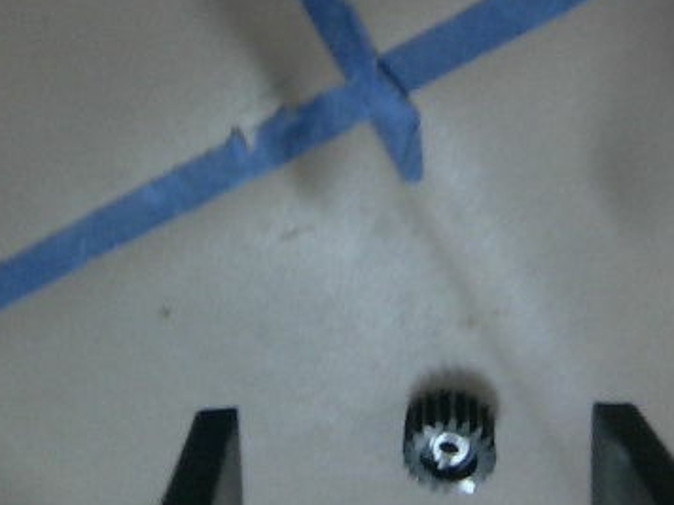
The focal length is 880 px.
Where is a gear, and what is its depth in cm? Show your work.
Location: (447, 426)
Opposite edges: (404, 441), (493, 441)
Span in the image = 493 - 404 = 89 px
Real span: about 2.1 cm
Depth = focal length * real span / span in the image = 880 * 2.1 / 89 = 20.8 cm
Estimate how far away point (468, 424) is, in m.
0.20
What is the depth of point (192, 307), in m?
0.20
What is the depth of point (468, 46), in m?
0.17
